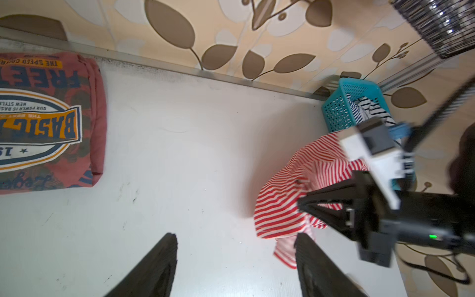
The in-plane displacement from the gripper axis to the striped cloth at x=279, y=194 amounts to 3.3 in right and 5.0 in down.
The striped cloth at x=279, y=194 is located 9.3 in from the end effector's fingertips.
